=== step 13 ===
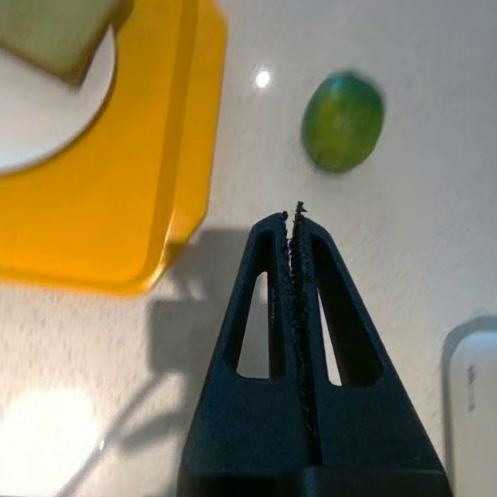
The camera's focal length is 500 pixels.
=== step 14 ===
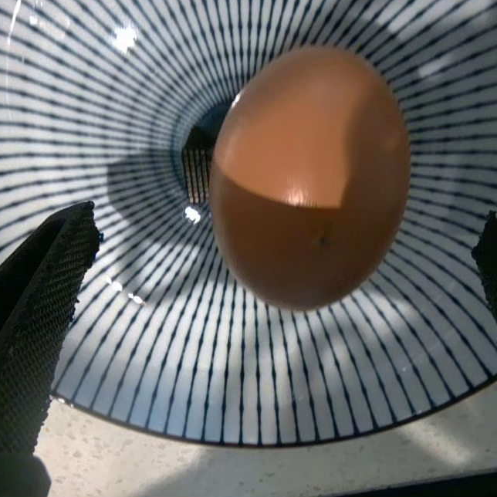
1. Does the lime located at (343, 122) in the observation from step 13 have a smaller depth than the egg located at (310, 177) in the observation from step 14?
no
